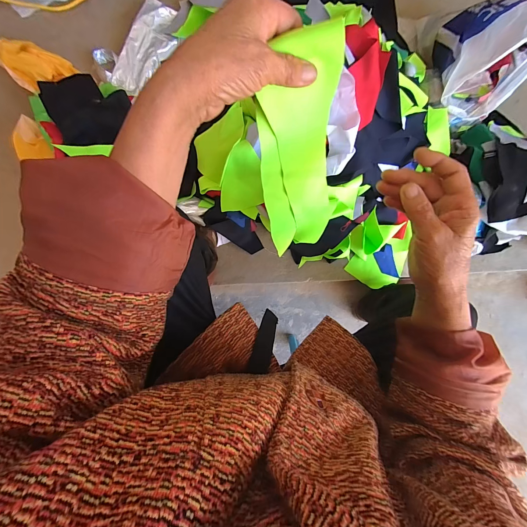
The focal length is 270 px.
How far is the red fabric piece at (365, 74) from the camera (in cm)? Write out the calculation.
Opposite edges: (353, 24), (360, 130)
Physical size ≈ 20.6 cm
Apparent size = √((360 − 353)² + (130 − 24)²) = 106 px
Depth = focal length × physical size ÷ apparent size = 270 × 20.6 ÷ 106 = 52.5 cm
